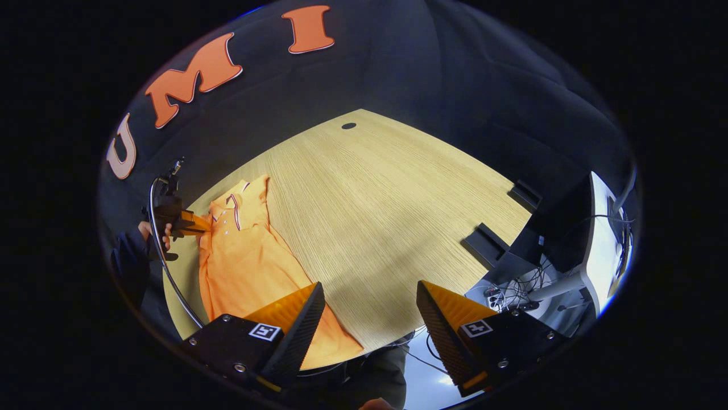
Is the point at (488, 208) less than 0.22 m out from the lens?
no
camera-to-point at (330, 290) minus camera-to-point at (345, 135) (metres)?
about -0.293 m
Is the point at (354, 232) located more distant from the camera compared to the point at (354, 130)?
no
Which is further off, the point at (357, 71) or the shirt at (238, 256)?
the point at (357, 71)
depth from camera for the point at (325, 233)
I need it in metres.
about 0.323 m
